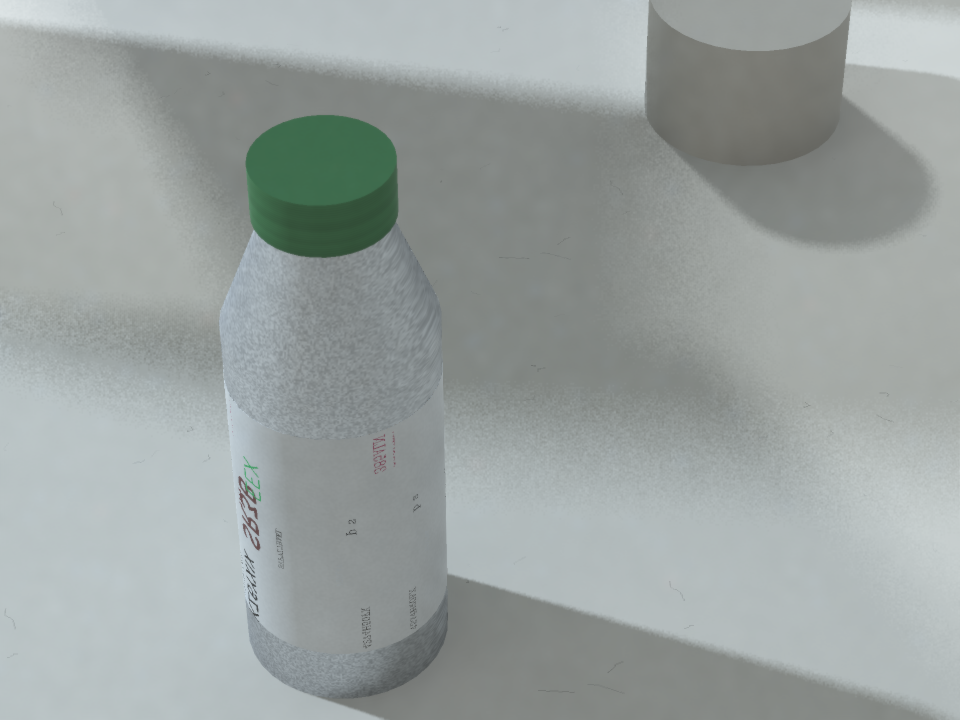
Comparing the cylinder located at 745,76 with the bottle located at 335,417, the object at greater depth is the cylinder.
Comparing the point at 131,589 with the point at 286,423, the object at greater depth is the point at 131,589.
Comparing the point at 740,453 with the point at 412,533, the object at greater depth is the point at 740,453.
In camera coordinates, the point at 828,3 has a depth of 723 mm.
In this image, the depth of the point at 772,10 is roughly 721 mm.
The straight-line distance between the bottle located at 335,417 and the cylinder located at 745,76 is 230 mm.
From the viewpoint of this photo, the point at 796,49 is 708 mm away.
